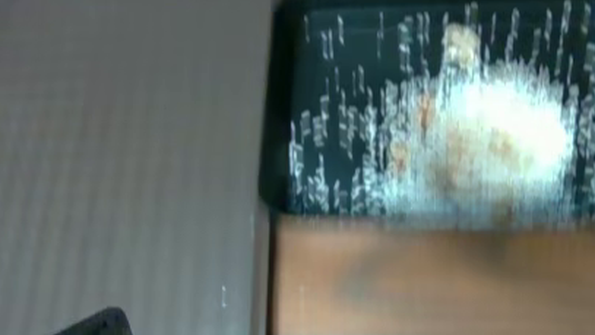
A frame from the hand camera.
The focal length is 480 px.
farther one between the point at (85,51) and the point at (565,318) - the point at (85,51)
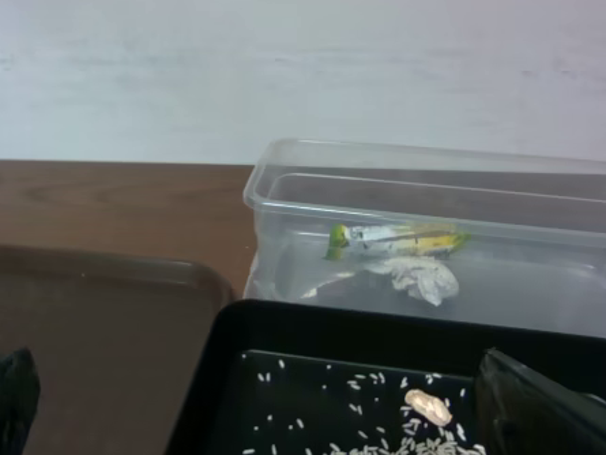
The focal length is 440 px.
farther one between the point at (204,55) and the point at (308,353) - the point at (204,55)
